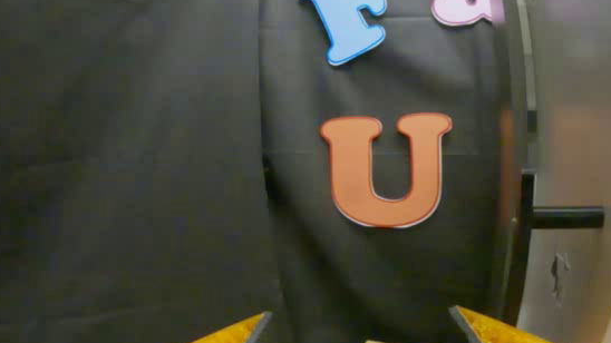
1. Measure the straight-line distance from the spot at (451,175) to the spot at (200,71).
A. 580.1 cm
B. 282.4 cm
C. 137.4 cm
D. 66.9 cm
D
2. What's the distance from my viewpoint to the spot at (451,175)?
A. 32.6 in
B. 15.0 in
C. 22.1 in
A
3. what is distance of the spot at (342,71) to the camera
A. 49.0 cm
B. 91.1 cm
B
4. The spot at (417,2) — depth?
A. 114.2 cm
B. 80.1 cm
B
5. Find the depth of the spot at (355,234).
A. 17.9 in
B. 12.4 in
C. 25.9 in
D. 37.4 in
D
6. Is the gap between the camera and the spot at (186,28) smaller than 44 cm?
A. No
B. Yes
A
